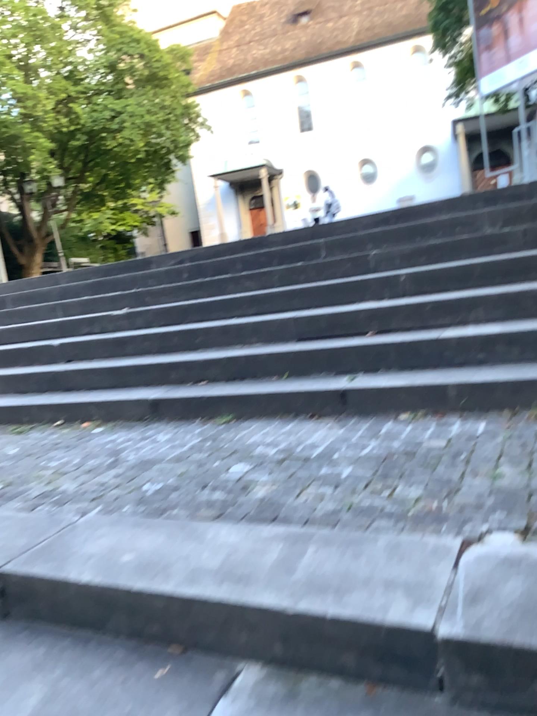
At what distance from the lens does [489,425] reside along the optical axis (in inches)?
90.9

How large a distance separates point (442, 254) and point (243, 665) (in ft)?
9.66

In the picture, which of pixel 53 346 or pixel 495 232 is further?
pixel 53 346

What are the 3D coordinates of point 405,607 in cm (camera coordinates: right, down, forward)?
(28, 52, 120)

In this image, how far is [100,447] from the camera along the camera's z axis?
2951 millimetres

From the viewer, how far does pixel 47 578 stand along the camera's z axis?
1.56m

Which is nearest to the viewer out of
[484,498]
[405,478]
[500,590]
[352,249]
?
[500,590]

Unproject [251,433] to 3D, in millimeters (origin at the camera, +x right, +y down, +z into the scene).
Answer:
(-76, 407, 2887)

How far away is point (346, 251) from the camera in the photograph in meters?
4.27

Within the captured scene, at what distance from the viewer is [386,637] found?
1.14 m

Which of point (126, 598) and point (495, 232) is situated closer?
point (126, 598)

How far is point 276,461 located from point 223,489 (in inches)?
13.0

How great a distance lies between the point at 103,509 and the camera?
204 centimetres

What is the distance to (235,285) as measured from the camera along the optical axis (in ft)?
14.1

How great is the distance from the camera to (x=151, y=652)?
55.7 inches

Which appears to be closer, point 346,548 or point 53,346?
point 346,548

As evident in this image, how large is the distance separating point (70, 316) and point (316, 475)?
11.2ft

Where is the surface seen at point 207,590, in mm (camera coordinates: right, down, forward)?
(-141, 560, 1380)

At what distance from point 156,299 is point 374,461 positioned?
2877 mm

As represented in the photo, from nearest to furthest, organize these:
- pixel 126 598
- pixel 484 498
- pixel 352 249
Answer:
pixel 126 598
pixel 484 498
pixel 352 249

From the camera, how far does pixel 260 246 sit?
4.73m

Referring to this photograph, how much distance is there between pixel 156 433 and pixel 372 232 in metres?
2.28

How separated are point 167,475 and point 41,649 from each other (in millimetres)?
887
